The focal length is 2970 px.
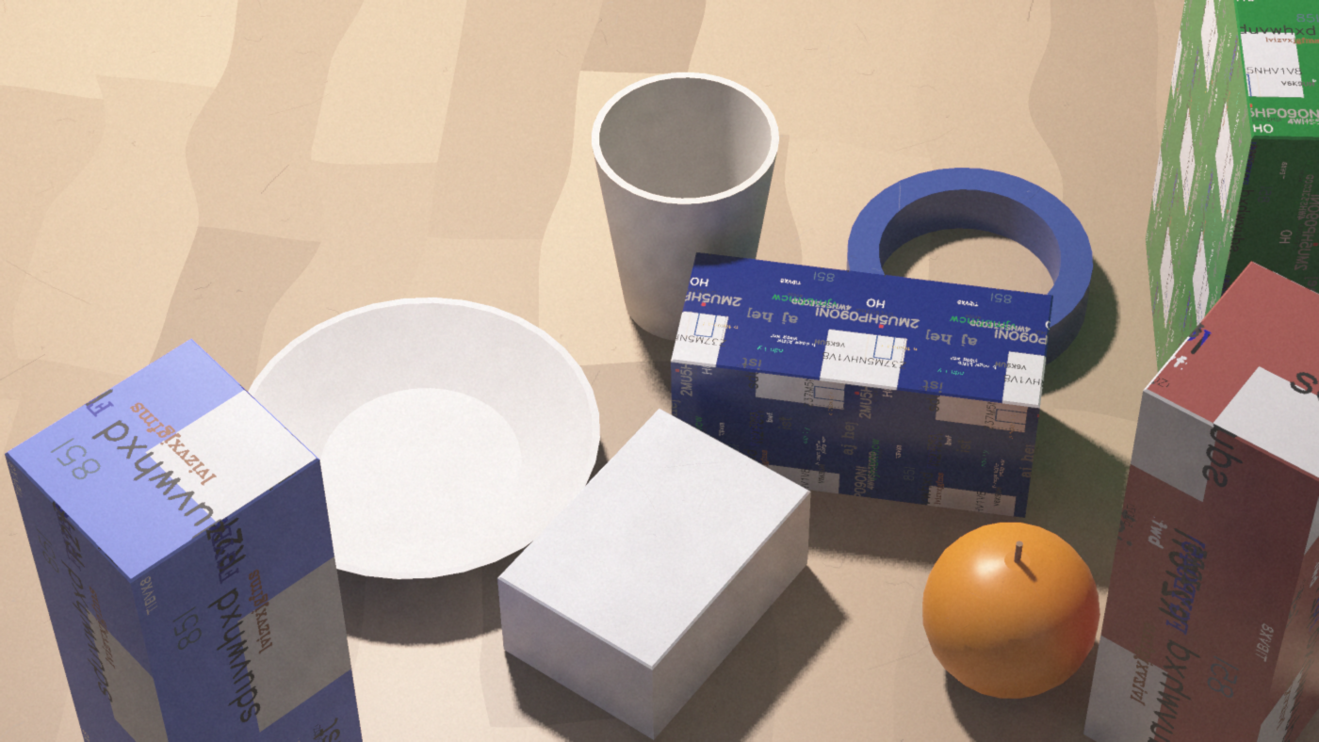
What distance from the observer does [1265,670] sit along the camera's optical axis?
101.3 centimetres

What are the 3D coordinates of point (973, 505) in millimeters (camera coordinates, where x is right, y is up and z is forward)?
(124, -53, 1175)

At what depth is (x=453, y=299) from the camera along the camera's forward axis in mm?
1224

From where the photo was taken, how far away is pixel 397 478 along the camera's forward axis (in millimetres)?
1187

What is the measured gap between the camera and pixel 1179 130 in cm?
117.9

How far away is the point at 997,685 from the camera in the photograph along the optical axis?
109.0cm

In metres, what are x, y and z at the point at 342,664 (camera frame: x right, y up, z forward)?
(-0.108, -0.100, 1.015)

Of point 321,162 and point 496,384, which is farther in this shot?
point 321,162

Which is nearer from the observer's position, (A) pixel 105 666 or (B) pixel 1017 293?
(A) pixel 105 666

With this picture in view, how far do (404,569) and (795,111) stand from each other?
31.6cm

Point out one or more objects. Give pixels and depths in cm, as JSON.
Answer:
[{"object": "plate", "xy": [435, 431], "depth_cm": 120.3}, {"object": "cup", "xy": [681, 160], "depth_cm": 123.7}]

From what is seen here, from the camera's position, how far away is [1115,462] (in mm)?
1194

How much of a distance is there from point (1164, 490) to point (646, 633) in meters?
0.206

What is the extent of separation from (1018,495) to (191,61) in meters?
0.445

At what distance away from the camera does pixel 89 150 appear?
51.89 inches

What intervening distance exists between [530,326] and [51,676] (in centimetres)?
23.9

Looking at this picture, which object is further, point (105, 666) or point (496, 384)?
point (496, 384)

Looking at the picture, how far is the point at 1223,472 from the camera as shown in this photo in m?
0.960
